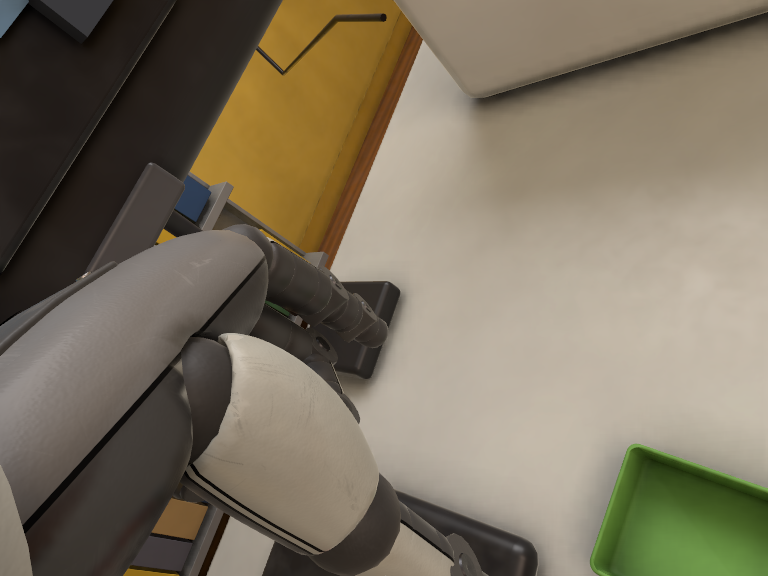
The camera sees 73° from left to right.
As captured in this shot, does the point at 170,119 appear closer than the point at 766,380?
Yes

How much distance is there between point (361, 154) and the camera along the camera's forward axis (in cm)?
237.1

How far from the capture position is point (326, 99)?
226.9 cm

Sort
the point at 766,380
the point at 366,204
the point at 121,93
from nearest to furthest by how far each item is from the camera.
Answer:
1. the point at 121,93
2. the point at 766,380
3. the point at 366,204

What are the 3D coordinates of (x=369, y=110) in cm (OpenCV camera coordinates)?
(-6.8, -83.7, 244.3)

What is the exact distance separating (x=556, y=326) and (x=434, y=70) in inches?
20.98

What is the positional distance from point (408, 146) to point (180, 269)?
73.0cm

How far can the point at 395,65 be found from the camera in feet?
8.44

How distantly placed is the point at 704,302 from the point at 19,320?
45.4 cm

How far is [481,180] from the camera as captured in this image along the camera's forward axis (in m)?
0.64

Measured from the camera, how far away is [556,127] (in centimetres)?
60.2

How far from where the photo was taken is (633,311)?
0.44 metres

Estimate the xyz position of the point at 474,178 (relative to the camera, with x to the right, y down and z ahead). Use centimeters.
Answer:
(11.4, -13.8, 65.2)

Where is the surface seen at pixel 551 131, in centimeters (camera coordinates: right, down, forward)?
(19.6, -18.3, 60.4)

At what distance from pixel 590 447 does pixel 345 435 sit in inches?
15.08

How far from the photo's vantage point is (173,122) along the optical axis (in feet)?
0.80

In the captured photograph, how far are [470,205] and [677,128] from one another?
228mm

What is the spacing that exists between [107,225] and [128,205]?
12mm

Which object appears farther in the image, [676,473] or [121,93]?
[676,473]

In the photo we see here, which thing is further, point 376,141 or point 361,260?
point 376,141

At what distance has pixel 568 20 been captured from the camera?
1.801 feet

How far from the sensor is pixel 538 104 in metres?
0.64

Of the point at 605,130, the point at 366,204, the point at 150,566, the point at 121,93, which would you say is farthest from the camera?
the point at 150,566
